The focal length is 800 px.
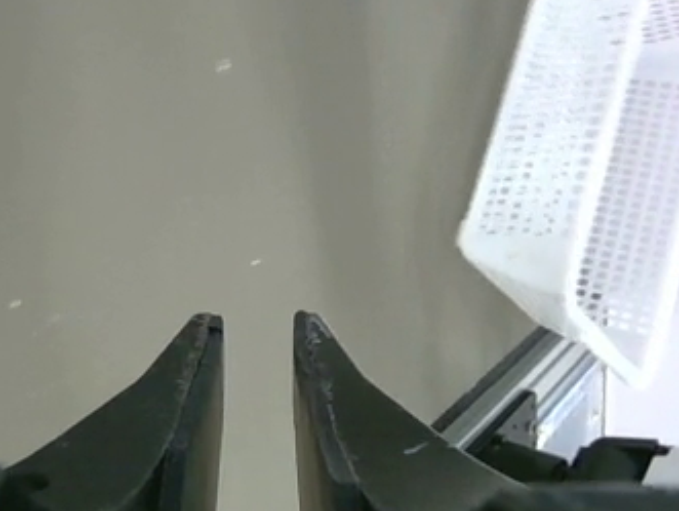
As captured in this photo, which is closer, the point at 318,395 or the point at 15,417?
the point at 318,395

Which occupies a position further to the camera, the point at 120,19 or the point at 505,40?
the point at 505,40

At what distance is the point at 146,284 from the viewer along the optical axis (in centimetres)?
37.3

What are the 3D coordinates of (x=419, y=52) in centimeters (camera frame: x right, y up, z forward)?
(5.3, 13.7, 54.5)

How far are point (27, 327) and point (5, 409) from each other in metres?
0.035

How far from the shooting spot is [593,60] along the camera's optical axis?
0.593 meters

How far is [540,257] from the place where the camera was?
56.0 cm

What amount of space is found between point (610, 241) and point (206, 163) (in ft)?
1.637

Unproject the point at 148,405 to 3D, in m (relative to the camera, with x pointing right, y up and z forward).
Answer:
(-0.023, -0.018, 0.096)

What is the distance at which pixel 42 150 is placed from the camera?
315 millimetres

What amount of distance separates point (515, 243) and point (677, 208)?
0.268 metres

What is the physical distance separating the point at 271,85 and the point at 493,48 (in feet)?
0.882

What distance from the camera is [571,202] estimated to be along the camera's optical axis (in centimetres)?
55.5

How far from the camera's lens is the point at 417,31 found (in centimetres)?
53.9

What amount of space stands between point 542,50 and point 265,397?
1.192 ft

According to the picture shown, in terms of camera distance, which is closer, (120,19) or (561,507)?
(561,507)

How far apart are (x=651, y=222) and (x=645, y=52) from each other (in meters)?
0.172

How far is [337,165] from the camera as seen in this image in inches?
19.15

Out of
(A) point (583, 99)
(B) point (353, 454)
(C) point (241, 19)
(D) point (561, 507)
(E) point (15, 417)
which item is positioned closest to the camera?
(D) point (561, 507)

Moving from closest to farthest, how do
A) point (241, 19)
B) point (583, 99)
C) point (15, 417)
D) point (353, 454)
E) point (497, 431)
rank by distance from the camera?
1. point (353, 454)
2. point (15, 417)
3. point (241, 19)
4. point (583, 99)
5. point (497, 431)

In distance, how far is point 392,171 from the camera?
1.769 ft

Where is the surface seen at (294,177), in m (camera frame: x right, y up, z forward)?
(-0.026, 0.044, 0.454)

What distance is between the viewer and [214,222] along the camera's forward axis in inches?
15.96
